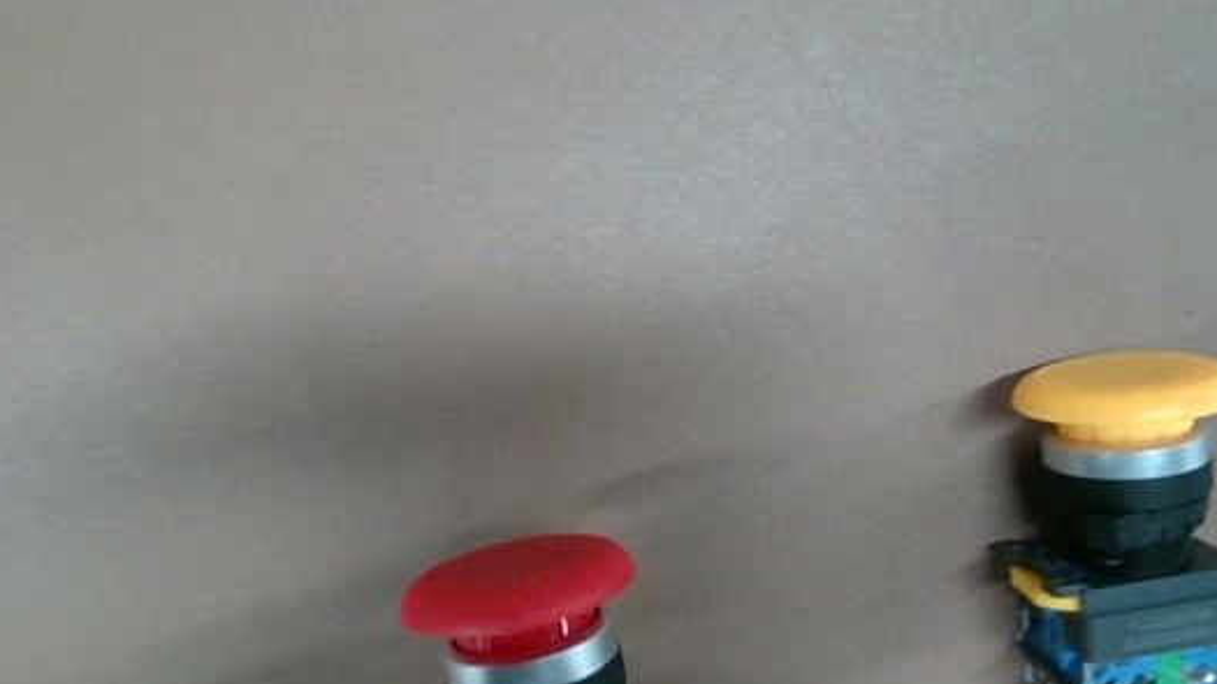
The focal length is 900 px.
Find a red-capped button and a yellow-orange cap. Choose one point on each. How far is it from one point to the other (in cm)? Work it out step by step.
Red-capped button: pixel (513, 601), depth ≈ 14.0 cm
Yellow-orange cap: pixel (1111, 399), depth ≈ 16.3 cm
Offset across the image ≈ 11.1 cm
Depth offset = 16.3 − 14.0 = 2.3 cm
Straight-line distance = √(offset across the image² + depth offset²) = √(11.1² + 2.3²) = 11.3 cm
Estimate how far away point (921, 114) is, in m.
0.181
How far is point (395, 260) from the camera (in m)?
0.181
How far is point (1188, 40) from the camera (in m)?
0.181
